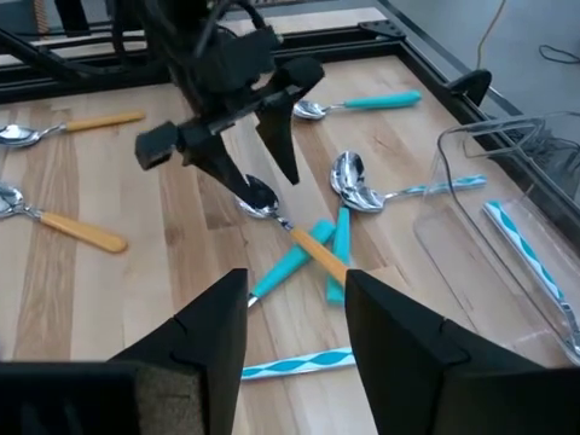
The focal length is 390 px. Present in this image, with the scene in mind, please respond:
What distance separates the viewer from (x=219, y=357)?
0.07 metres

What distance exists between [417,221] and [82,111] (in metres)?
0.45

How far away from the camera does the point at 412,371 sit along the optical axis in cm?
6.9

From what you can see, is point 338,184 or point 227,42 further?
point 338,184

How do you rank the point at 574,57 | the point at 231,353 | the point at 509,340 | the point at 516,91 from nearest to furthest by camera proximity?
the point at 231,353
the point at 509,340
the point at 516,91
the point at 574,57

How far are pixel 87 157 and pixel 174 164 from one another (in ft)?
0.36

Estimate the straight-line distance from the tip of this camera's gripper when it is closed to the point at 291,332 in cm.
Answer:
23.9

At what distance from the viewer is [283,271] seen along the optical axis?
0.36 metres

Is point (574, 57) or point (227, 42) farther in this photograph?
point (574, 57)

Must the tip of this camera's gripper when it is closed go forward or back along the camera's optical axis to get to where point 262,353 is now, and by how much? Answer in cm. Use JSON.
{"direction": "forward", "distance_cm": 21.1}

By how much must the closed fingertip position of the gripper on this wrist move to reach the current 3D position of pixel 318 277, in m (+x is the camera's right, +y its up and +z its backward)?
(0.024, -0.037, -0.262)

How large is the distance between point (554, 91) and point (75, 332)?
2.62 meters

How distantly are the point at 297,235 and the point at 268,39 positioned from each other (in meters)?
0.18

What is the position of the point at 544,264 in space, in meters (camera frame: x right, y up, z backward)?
(0.247, -0.045, -0.398)

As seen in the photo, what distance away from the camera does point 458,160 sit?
0.49 meters

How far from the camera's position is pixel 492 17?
279.0 centimetres

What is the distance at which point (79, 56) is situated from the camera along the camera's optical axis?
568 millimetres

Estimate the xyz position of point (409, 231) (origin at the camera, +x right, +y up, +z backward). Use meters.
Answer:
(0.122, -0.014, -0.415)

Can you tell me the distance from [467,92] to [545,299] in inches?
12.25

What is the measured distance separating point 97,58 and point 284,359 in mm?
518

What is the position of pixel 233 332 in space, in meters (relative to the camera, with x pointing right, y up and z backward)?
(-0.012, -0.024, -0.080)

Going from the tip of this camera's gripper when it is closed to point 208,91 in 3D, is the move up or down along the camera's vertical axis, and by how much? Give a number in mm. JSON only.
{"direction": "up", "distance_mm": 124}

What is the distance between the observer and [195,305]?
79 mm

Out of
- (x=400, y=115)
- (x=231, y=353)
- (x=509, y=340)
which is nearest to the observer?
(x=231, y=353)

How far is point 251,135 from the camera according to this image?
503mm

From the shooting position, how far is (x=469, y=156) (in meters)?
0.50

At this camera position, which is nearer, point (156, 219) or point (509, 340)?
point (509, 340)
